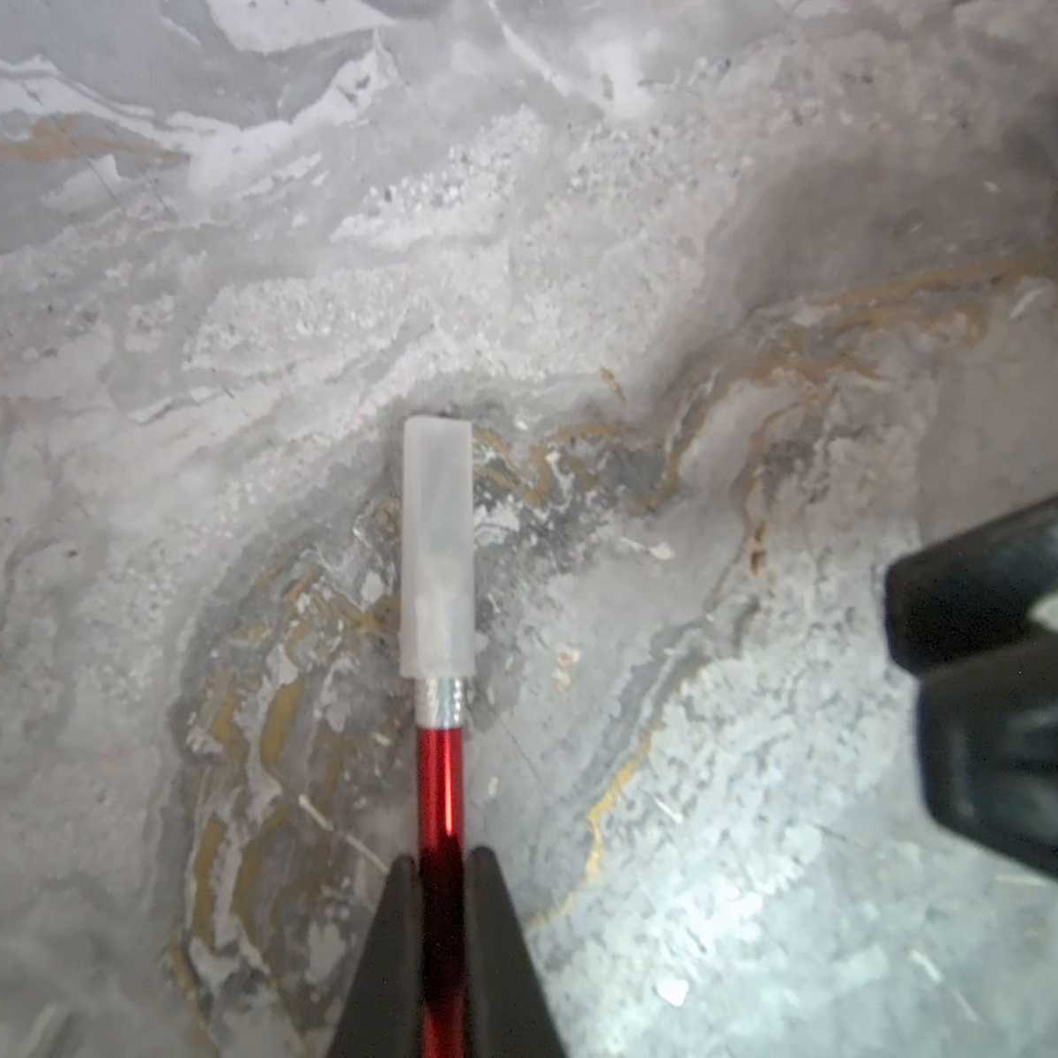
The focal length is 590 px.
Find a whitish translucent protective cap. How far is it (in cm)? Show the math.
Pixel: (438, 651)
Endpoints: (437, 418), (437, 677)
Size in the image = 677 - 418 = 259 px
True size ≈ 4.2 cm
Distance from the camera = focal length · true size / size in the image = 590 · 4.2 / 259 = 9.6 cm
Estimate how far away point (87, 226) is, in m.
0.108
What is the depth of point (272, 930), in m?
0.096
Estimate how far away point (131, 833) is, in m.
0.096
